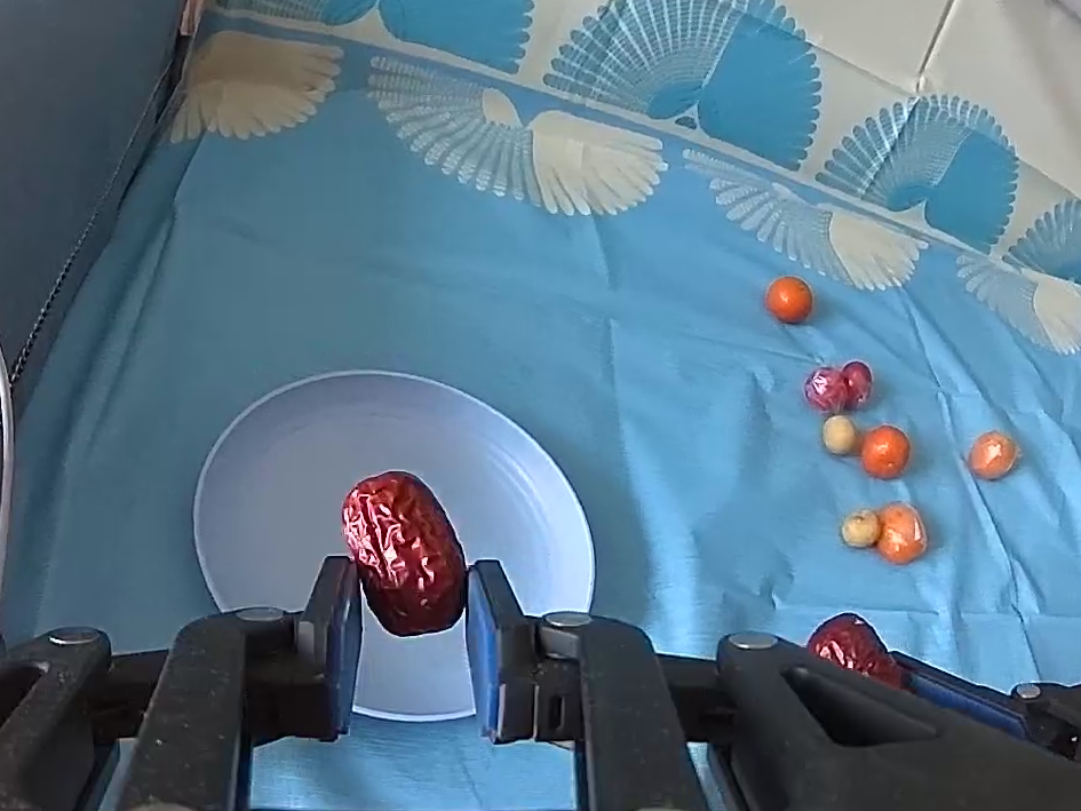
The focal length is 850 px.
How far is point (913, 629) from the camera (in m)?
0.459
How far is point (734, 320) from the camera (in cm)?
62.0
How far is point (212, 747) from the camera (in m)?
0.072
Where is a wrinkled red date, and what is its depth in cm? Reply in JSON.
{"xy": [399, 535], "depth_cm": 14.9}
